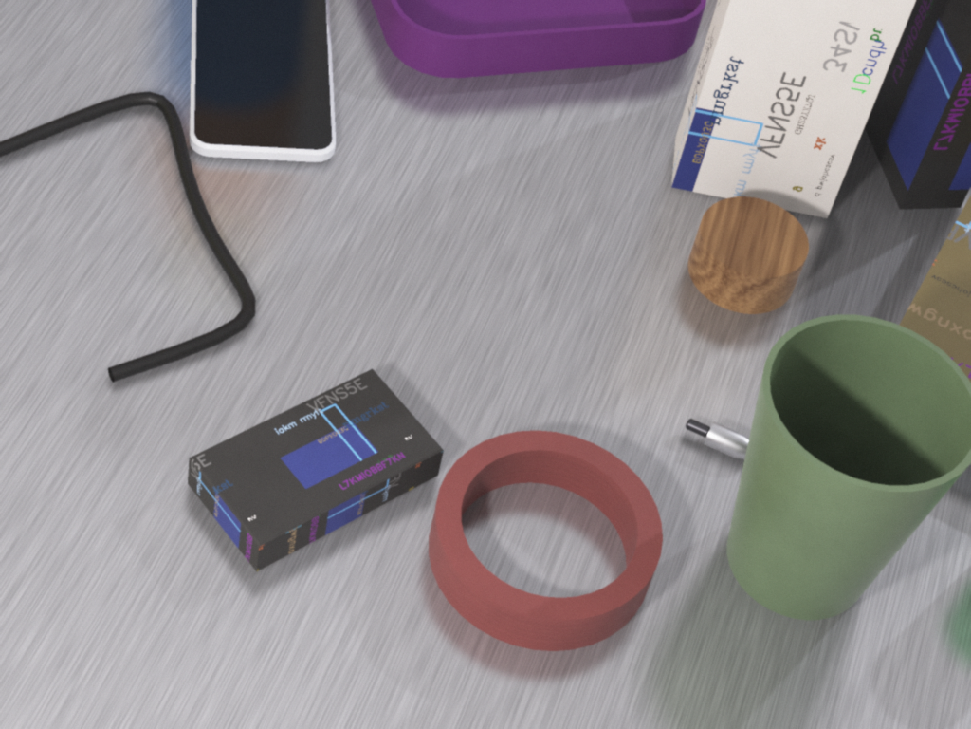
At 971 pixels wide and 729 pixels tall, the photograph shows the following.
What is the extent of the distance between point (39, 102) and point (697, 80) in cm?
32.9

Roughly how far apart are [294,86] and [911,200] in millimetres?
324

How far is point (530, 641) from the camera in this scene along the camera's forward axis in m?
0.808

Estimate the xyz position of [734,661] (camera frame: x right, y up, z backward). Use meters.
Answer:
(0.105, -0.125, -0.825)

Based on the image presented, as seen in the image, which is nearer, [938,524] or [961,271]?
[938,524]

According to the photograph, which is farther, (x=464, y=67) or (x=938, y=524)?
(x=464, y=67)

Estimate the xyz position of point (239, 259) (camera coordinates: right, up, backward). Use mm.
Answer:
(-117, 50, -928)

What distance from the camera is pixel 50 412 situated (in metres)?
0.854

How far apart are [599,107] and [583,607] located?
333 mm

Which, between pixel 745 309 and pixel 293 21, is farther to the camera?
pixel 293 21

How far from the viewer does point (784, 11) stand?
2.992ft

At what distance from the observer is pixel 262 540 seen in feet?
2.635

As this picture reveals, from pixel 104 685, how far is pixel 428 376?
0.706 ft

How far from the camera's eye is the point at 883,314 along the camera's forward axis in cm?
96.9

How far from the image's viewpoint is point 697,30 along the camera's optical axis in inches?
42.31

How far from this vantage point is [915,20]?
99.2 cm

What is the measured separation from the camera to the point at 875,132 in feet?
3.424
